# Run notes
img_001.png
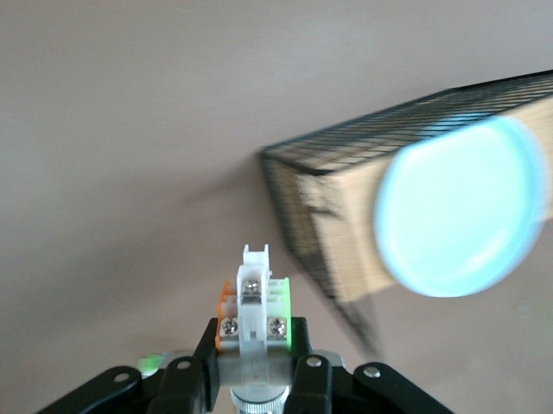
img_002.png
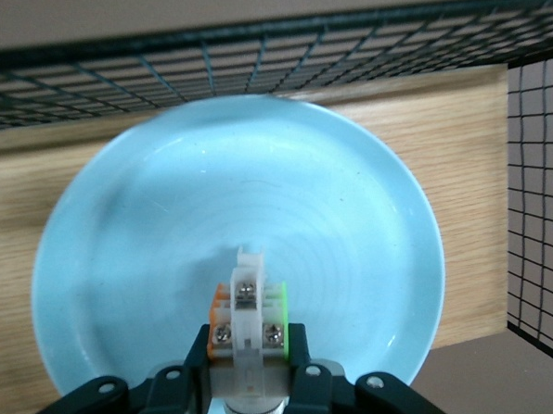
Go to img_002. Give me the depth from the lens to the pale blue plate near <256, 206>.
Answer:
7.2 inches.
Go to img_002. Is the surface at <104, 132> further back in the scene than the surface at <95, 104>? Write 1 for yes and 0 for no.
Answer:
1
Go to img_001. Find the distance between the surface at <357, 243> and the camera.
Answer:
12.3 inches.
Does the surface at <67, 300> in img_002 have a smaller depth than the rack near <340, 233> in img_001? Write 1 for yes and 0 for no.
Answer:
1
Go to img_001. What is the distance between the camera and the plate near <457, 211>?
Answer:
12.8 inches.
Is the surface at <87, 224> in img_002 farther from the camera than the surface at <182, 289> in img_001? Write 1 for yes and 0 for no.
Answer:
0
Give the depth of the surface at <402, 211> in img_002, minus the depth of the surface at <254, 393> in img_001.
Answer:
1.8 inches.
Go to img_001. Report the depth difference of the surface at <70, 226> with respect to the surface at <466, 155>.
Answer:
4.0 inches.
